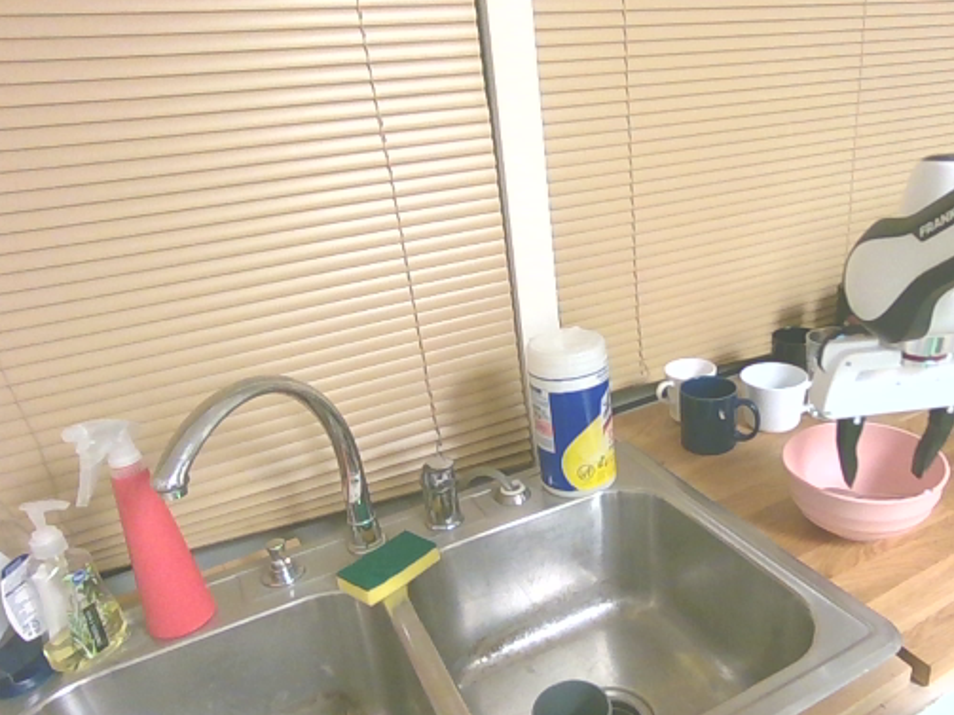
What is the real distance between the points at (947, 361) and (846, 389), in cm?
10.5
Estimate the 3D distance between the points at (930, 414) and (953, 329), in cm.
23.8
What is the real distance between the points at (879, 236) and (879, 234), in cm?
0.2
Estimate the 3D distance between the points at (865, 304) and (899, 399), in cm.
19.9
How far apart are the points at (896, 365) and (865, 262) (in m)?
0.180
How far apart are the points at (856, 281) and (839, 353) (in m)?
0.134
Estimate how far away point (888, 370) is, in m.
0.746
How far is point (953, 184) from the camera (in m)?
0.644
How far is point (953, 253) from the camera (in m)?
0.524
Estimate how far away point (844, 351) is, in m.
0.729
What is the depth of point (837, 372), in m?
0.734
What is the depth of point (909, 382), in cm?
75.4
